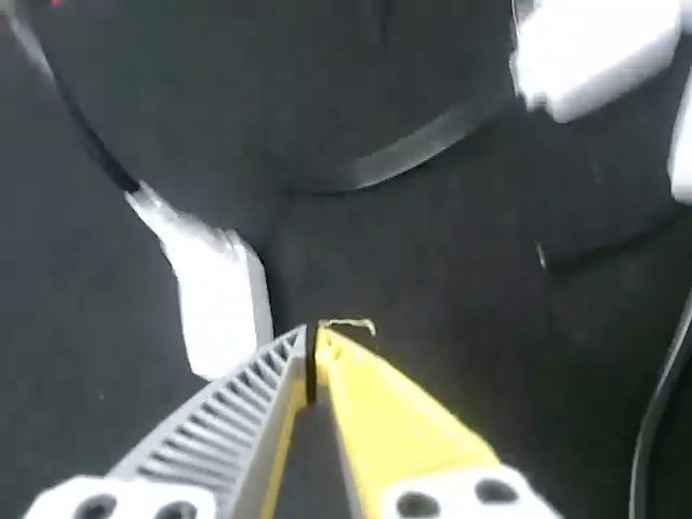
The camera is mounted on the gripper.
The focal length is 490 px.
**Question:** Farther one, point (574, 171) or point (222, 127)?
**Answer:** Point (222, 127)

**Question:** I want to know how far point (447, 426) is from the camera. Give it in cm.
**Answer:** 9.2 centimeters

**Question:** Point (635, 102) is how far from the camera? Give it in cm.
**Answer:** 17.9 centimeters

